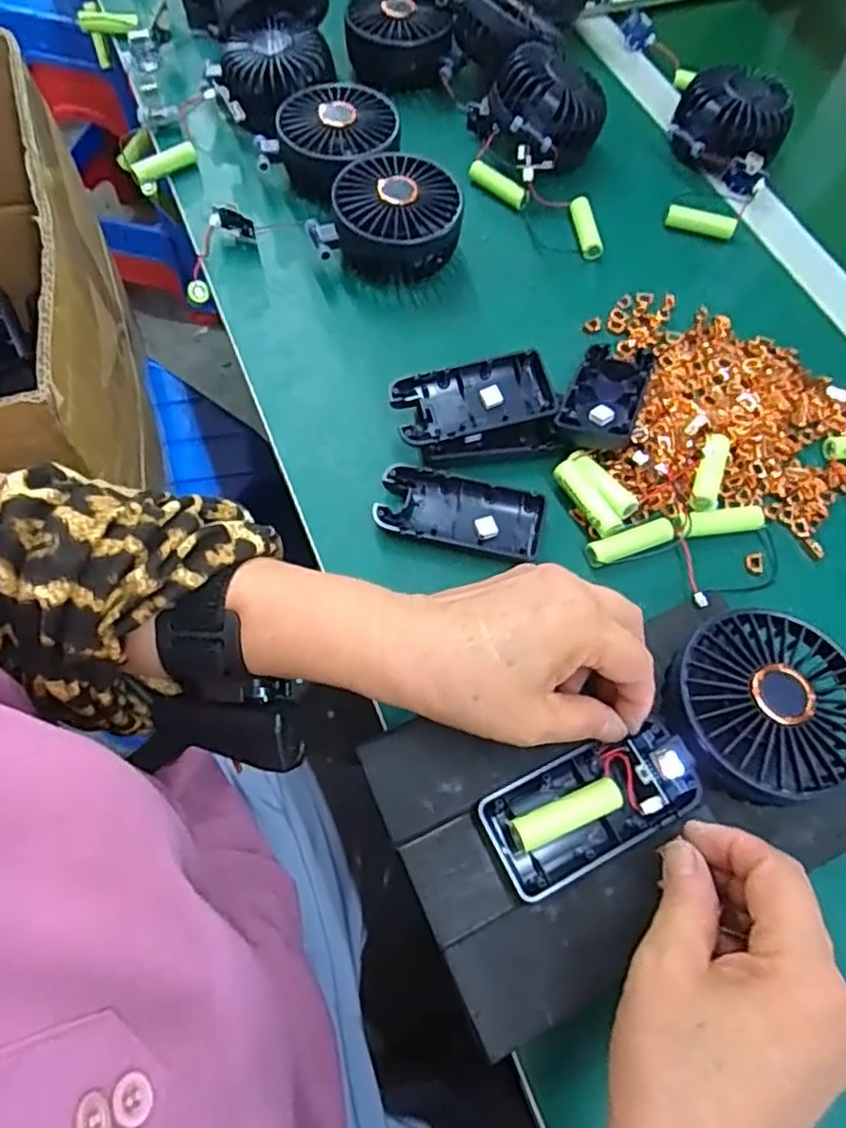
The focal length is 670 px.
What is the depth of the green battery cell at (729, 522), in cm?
39.0
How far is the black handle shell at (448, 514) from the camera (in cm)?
38.6
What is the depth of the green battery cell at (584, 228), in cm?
49.3
